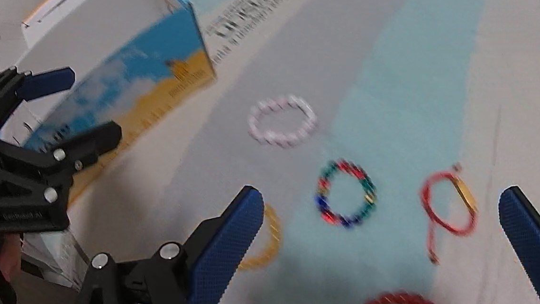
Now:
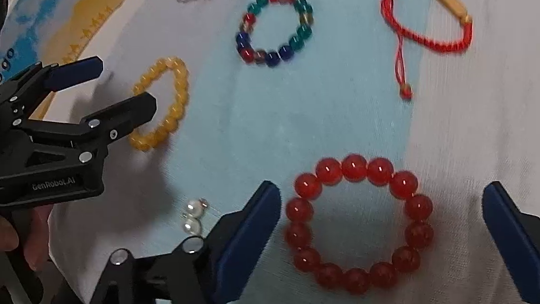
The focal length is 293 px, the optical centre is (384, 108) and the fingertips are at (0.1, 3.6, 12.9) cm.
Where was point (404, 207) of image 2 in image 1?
out of view
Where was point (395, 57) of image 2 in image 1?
[428, 234]
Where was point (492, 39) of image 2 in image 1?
[488, 224]
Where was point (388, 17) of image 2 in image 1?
[425, 203]
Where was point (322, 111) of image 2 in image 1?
[381, 264]
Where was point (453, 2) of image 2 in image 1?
[467, 195]
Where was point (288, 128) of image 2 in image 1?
[360, 272]
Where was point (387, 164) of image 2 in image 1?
[419, 297]
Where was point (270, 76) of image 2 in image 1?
[344, 235]
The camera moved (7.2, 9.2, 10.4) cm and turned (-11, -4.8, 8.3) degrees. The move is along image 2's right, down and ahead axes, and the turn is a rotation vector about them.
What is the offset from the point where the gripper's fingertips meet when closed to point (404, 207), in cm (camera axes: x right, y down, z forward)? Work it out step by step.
Same point in image 1: out of view, so can't triangulate
Estimated depth ≈ 14.0 cm
Right of the camera ≈ 1.0 cm
Down from the camera ≈ 4.9 cm
Offset = (right, down, depth) − fingertips = (1.0, 4.9, 14.0) − (0.1, 3.6, 12.9) = (0.9, 1.3, 1.1) cm
Between the fingers? maybe
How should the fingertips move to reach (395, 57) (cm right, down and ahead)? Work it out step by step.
Same point in image 1: (428, 234)
Lens distortion: too large to triangulate
Estimated depth ≈ 17.3 cm
Right of the camera = (x − centre x) × depth / focal length = (395 − 384) × 17.3 / 293 = 0.6 cm
Down from the camera = (y − centre y) × depth / focal length = (57 − 108) × 17.3 / 293 = -3.0 cm
Offset = (right, down, depth) − fingertips = (0.6, -3.0, 17.3) − (0.1, 3.6, 12.9) = (0.5, -6.6, 4.4) cm
Between the fingers? no
